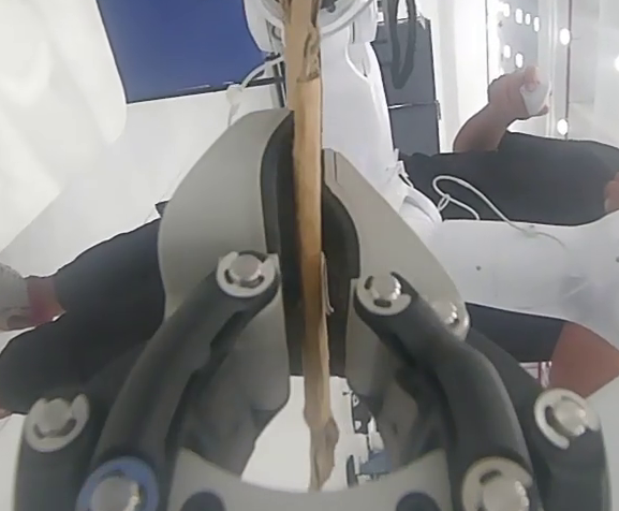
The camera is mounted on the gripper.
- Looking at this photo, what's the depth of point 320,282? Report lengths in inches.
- 4.4 inches
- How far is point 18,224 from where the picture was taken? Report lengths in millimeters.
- 423 millimeters
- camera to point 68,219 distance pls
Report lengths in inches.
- 65.2 inches
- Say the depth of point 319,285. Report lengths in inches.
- 4.4 inches
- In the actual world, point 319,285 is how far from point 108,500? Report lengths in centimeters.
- 5.7 centimeters
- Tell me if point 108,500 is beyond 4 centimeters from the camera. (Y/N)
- Y
